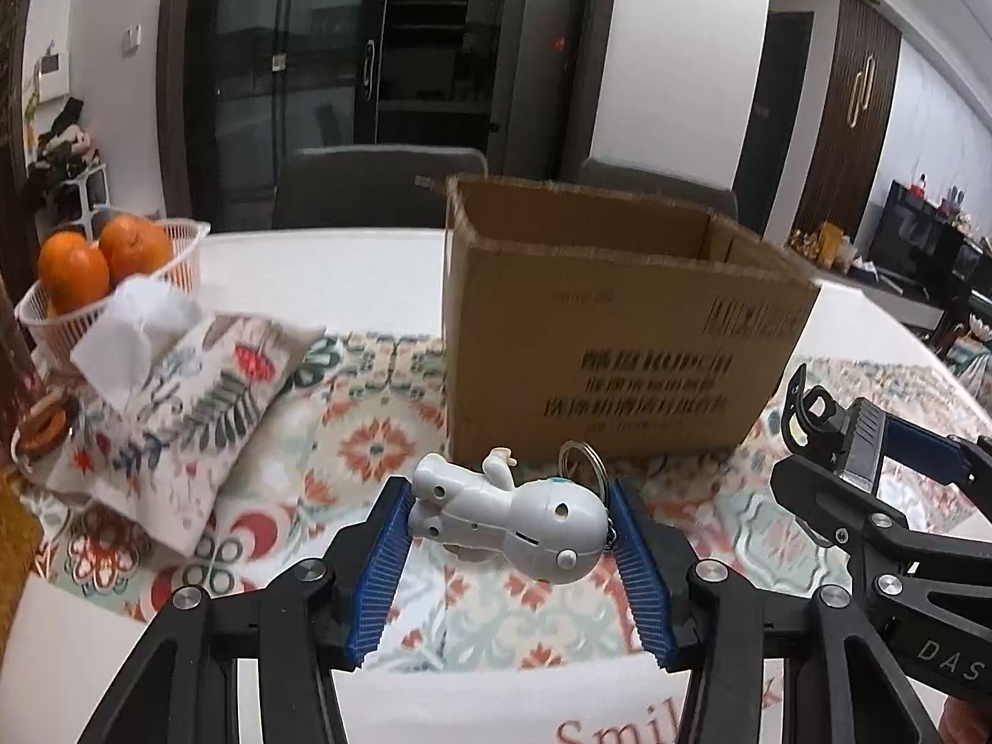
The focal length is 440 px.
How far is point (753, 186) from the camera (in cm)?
269.0
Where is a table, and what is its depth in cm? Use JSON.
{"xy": [342, 261], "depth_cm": 51.3}
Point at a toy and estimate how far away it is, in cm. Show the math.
Position in the image: (507, 519)
Opposite edges: (411, 483), (610, 540)
Size in pixels = sqrt((610 - 411)^2 + (540 - 483)^2) = 207 px
True size ≈ 5.0 cm
Distance = focal length * true size / size in pixels = 440 * 5.0 / 207 = 10.6 cm
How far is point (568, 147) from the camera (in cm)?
132.2
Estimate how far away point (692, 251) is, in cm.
35.6
